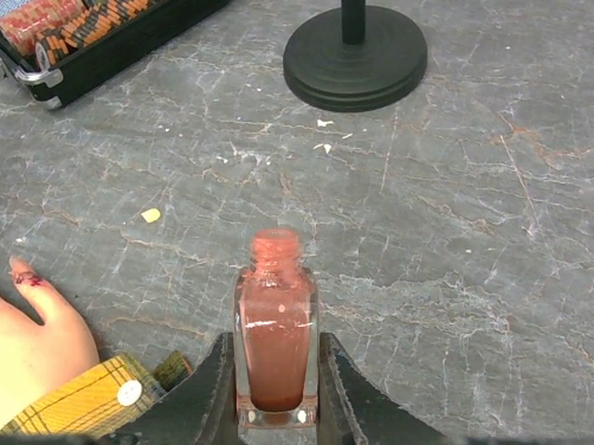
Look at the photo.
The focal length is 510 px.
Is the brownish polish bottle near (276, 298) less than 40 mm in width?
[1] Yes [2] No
1
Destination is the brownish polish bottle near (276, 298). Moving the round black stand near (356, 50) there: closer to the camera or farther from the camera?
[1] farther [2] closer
2
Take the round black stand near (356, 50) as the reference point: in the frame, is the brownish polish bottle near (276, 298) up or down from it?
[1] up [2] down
2
